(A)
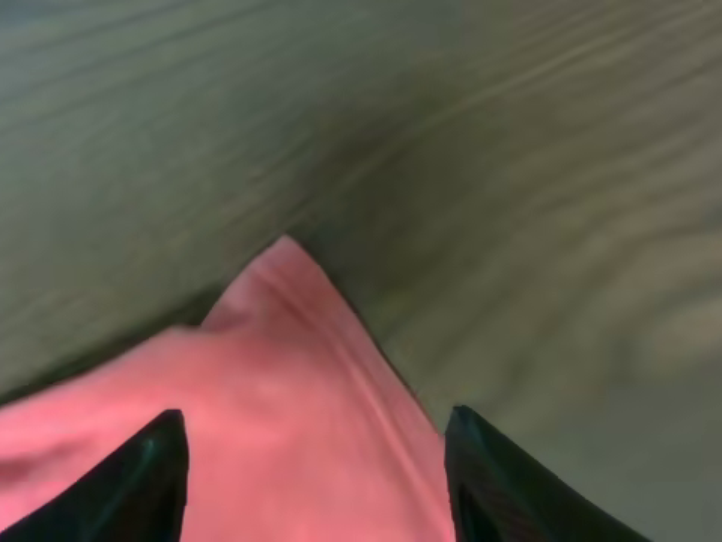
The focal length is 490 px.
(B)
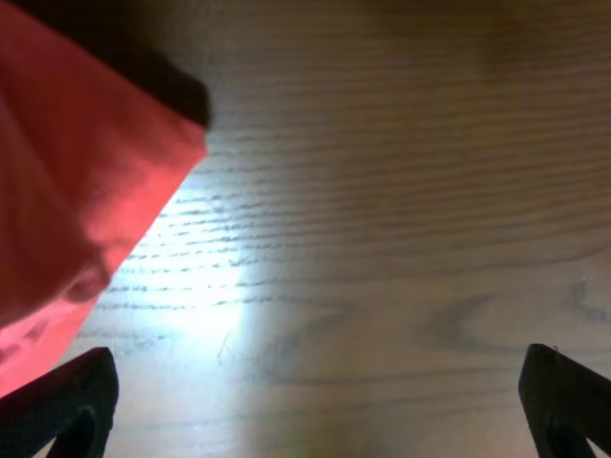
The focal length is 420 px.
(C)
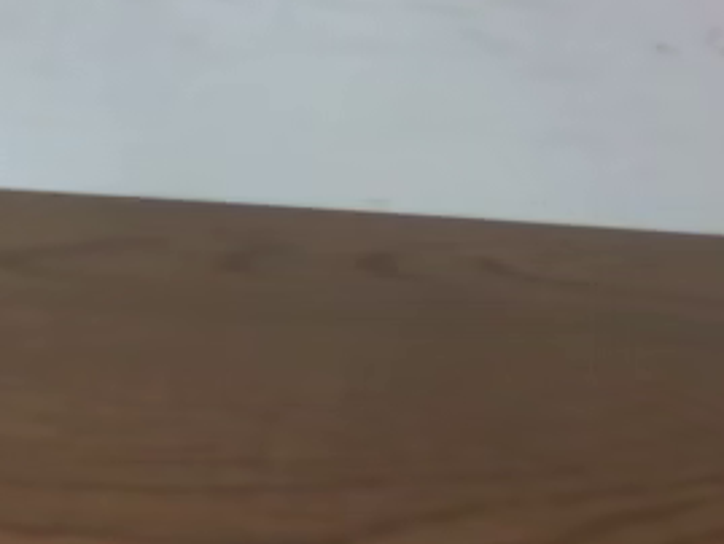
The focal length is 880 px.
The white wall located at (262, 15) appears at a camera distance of five hundred forty millimetres.
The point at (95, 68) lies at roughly five hundred forty-six millimetres from the camera.
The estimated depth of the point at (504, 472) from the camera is three hundred eighty-four millimetres.
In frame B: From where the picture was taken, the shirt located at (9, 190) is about one hundred thirty-eight millimetres away.
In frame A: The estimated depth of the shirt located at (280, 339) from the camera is one hundred seventy-six millimetres.
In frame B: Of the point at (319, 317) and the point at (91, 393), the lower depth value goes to the point at (91, 393).
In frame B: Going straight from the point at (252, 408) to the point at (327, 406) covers forty-two millimetres.
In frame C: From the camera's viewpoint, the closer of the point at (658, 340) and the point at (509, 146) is the point at (658, 340).
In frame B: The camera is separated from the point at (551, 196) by one hundred ninety millimetres.
